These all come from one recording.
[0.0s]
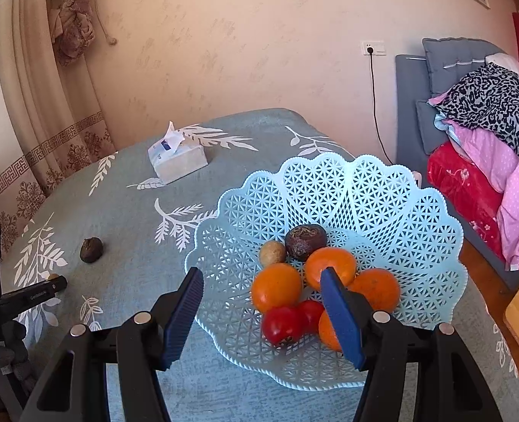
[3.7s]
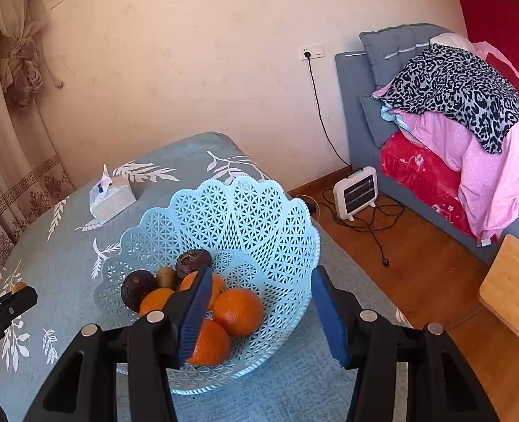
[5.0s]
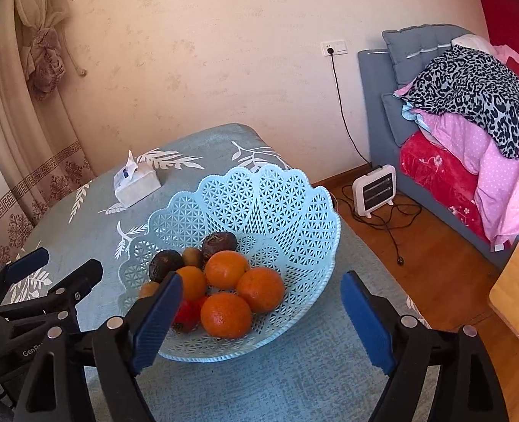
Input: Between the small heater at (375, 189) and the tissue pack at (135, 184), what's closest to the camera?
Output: The tissue pack.
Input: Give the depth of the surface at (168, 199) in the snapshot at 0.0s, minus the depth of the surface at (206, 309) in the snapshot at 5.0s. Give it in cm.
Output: 19.4 centimeters.
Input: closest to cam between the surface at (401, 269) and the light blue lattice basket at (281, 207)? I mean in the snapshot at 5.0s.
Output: The light blue lattice basket at (281, 207).
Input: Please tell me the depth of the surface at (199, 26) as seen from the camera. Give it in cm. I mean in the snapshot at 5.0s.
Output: 88.8 centimeters.
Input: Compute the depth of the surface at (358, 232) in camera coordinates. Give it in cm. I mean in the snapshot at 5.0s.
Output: 117.7 centimeters.
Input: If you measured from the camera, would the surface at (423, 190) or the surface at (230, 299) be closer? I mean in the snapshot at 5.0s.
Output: The surface at (230, 299).
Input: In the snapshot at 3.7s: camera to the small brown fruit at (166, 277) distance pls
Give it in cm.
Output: 21.2 centimeters.
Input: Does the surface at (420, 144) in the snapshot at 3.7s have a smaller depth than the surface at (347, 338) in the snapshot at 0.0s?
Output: No.
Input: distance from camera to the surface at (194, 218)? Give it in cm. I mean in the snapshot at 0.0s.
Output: 30.1 centimeters.
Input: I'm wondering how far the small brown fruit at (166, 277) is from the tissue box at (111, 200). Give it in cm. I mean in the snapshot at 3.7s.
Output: 27.0 centimeters.
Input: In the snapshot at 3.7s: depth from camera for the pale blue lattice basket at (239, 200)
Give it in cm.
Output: 24.8 centimeters.
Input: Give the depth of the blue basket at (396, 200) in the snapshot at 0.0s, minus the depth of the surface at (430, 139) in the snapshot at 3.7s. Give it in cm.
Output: -69.5 centimeters.
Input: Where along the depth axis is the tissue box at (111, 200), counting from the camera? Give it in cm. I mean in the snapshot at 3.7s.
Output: 38.4 centimeters.
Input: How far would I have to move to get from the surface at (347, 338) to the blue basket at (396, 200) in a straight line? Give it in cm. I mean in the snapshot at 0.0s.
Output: 16.7 centimeters.
